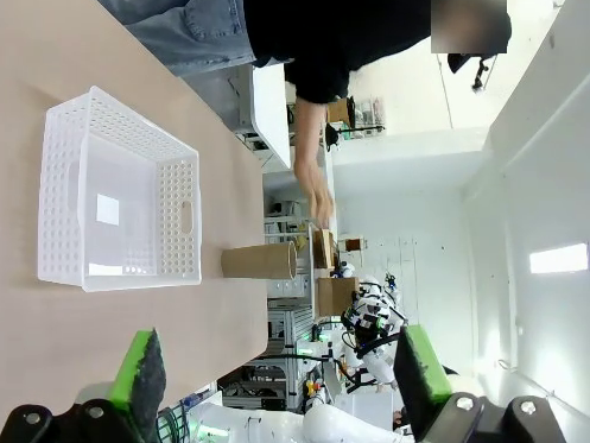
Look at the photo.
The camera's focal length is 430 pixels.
Query: What's the distance to point (281, 399) from the camera position?
Result: 8 ft
Query: Tell me how much more distant point (575, 421) is than point (46, 130).
Result: 5 ft
Query: ok so point (568, 78) and point (524, 8), which one is further away from the camera in this shot
Result: point (524, 8)
Query: What's the straight distance from point (281, 399) over to point (46, 130)?
Result: 8 ft
